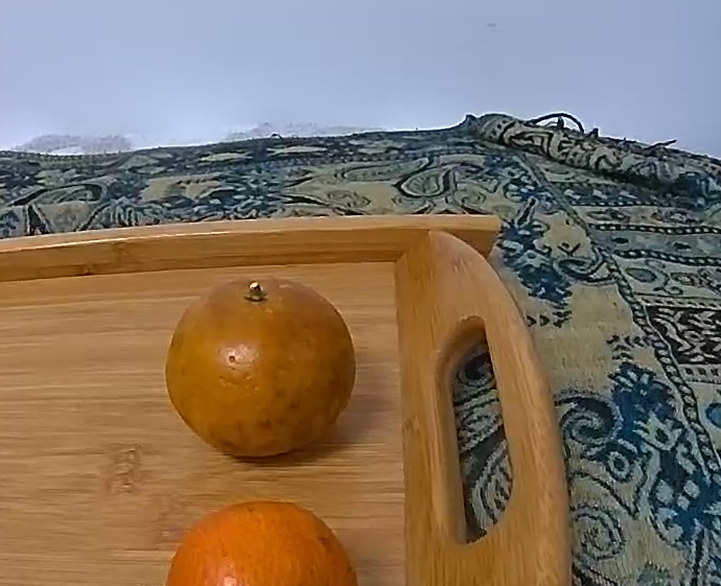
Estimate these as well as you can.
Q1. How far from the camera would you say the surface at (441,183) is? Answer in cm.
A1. Approx. 43.4 centimeters.

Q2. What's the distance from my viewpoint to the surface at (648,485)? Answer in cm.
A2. Approx. 22.2 centimeters.

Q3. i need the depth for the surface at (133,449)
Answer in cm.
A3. Approx. 23.0 centimeters.

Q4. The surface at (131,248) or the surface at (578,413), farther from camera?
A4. The surface at (131,248).

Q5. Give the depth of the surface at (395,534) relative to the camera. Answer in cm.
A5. Approx. 20.0 centimeters.

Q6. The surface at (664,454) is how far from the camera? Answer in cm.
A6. Approx. 23.3 centimeters.

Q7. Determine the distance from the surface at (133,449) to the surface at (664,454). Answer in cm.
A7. Approx. 16.8 centimeters.

